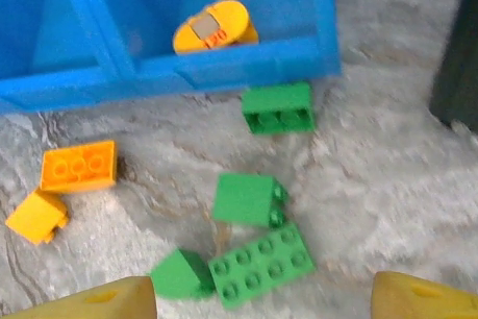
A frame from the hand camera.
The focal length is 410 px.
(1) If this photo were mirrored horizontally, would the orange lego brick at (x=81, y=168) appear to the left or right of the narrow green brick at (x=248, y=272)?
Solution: right
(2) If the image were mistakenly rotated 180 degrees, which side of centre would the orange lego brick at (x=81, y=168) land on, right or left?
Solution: right
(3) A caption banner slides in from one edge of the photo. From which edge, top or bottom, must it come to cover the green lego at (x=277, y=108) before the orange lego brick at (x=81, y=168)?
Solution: top
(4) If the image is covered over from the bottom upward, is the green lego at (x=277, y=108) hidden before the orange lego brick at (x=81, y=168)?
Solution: no
